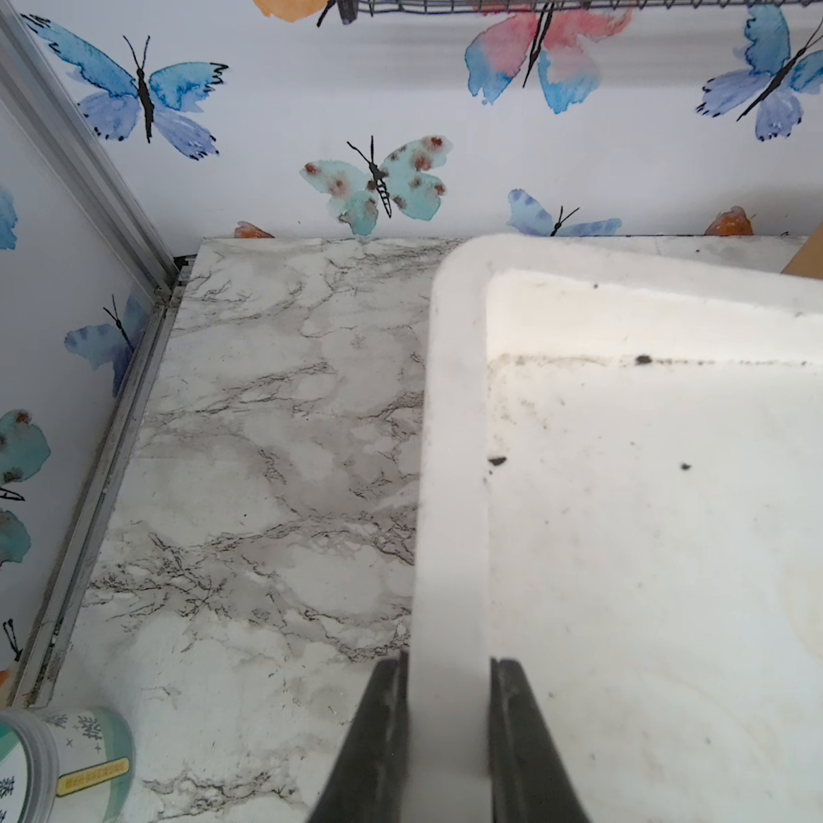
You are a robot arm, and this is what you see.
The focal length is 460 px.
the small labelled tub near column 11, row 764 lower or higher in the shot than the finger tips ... Lower
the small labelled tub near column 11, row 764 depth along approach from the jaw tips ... 0.071 metres
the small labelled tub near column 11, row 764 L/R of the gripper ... Left
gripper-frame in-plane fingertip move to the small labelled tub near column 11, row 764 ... Left 0.217 metres; down 0.165 metres
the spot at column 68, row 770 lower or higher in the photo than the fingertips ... Lower
